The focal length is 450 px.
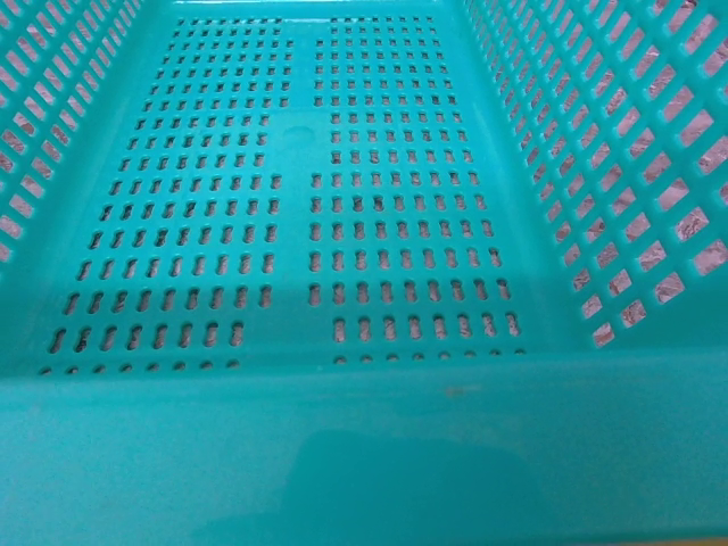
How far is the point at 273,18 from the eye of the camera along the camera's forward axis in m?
0.335

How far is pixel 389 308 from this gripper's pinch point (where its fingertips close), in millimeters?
106

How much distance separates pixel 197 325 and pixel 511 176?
177 mm

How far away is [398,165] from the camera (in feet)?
0.811

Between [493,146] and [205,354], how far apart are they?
7.58 inches

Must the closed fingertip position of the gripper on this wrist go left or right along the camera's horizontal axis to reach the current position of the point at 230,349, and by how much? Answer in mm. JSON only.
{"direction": "left", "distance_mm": 57}

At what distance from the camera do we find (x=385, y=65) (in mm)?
301

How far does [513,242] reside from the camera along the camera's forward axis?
22.0cm

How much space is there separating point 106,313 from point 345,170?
13.6cm

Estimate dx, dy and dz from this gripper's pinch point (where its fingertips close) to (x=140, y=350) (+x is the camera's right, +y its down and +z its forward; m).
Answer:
(-0.094, -0.003, 0.090)

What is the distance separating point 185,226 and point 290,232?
0.172 ft

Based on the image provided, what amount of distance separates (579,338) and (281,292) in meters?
0.129

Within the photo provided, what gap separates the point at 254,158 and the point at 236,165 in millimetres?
11

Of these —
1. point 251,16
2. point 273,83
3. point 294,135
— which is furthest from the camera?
point 251,16

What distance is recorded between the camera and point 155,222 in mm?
222

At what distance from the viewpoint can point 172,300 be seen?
200 millimetres

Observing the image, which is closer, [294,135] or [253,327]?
[253,327]

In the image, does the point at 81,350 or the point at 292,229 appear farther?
the point at 292,229

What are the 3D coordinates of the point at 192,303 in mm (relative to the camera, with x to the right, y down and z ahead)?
(-78, 13, 200)

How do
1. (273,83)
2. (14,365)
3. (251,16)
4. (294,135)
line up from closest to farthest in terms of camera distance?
(14,365) < (294,135) < (273,83) < (251,16)

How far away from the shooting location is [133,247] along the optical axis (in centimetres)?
21.3

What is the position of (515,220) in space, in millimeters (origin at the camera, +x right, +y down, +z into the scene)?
(77, -27, 228)

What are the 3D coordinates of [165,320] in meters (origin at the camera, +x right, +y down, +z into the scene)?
(-0.087, 0.020, 0.192)

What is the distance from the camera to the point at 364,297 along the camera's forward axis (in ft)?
0.667

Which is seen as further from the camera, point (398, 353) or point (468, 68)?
point (468, 68)

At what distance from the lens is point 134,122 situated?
0.265m
